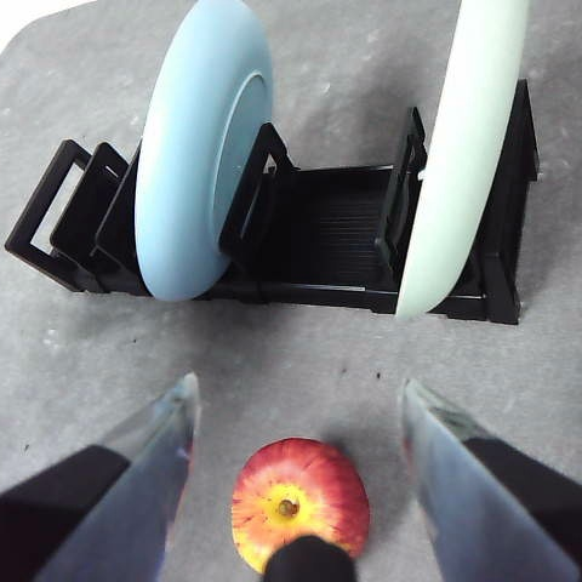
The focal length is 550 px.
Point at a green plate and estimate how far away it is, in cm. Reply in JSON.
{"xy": [461, 158], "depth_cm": 20.5}
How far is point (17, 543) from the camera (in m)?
0.06
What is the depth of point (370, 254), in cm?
39.5
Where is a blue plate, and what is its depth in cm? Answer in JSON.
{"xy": [201, 146], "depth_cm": 28.8}
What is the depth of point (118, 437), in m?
0.10
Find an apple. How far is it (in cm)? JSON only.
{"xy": [302, 497], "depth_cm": 27.3}
